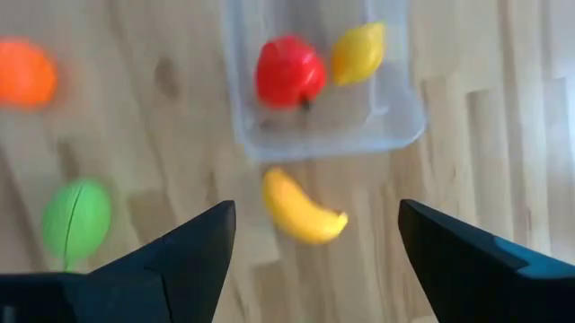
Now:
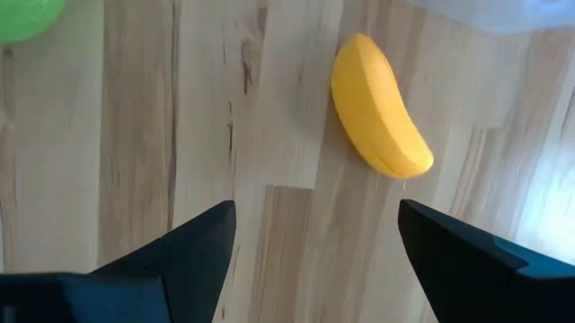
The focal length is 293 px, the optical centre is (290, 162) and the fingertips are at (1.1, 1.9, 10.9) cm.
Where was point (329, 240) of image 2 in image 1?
[302, 288]
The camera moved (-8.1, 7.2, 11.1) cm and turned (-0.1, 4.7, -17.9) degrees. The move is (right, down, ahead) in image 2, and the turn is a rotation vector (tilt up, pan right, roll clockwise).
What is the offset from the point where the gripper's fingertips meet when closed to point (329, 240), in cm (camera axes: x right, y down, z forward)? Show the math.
Match in image 1: (302, 288)
Lens distortion: small
With the camera's turn undone = (302, 288) rotated by (0.1, -4.7, 17.9) degrees = (239, 282)
Shift in x = 239 − 329 = -90 px
Pixels from centre = 239 − 290 = -51 px
Depth = (focal length × move right − pixels from centre × move ahead) ÷ shift = (293 × (-8.1) − (-51) × 11.1) ÷ (-90) = (-2373.3 − (-566.1)) ÷ (-90) = -1807.2 ÷ (-90) = 20.1 cm
Right of the camera = (x − centre x) × depth ÷ focal length = (329 − 290) × 20.1 ÷ 293 = 2.7 cm
Down from the camera = (y − centre y) × depth ÷ focal length = (240 − 162) × 20.1 ÷ 293 = 5.4 cm
From the fingertips = (right, down, depth) − fingertips = (2.7, 5.4, 20.1) − (1.1, 1.9, 10.9) = (1.6, 3.5, 9.2) cm
Between the fingers? no
